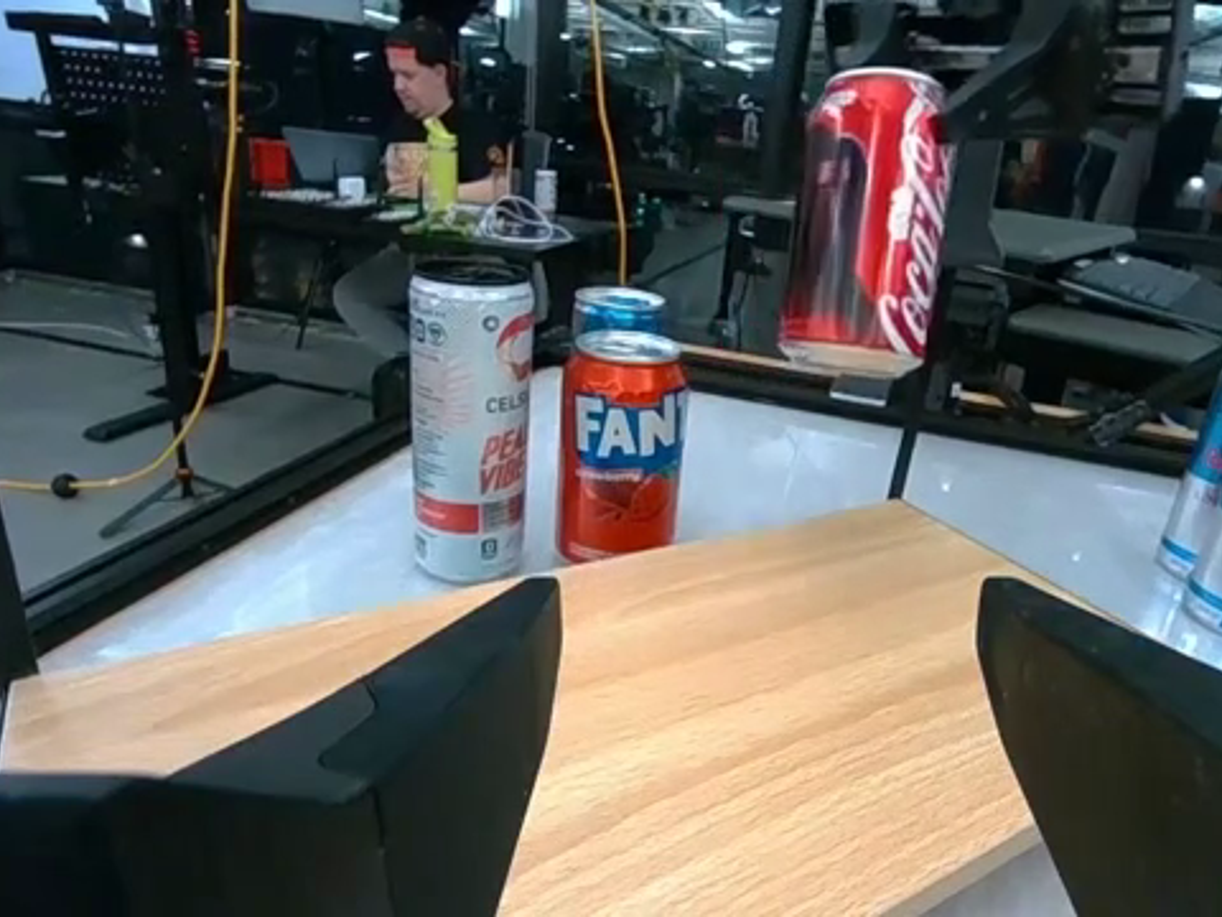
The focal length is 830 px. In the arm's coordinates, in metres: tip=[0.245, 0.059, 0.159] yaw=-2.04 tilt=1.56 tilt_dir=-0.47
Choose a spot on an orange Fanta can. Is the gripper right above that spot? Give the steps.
Orange Fanta can: pixel (627, 439)
Going straight down, the gripper lands: below the picture
Error right in the picture: about -0.033 m
Error up in the picture: about 0.291 m
Picture right, in the arm's axes = (cos(yaw), sin(yaw)) = (cos(-2.04), sin(-2.04)) = (-0.452, -0.892)
Picture up, in the arm's axes = (-sin(yaw), cos(yaw)) = (0.892, -0.452)
Move = error right * picture right + error up * picture up = -0.033 * (-0.452, -0.892) + 0.291 * (0.892, -0.452) = (0.274, -0.102) m
New position = tip + move = (0.245, 0.059) + (0.274, -0.102) = (0.519, -0.043) m
Length of the move = sqrt(0.274^2 + (-0.102)^2) = 0.292 m
Lined up (within 0.02 m)? 0.292 >= 0.02, so no
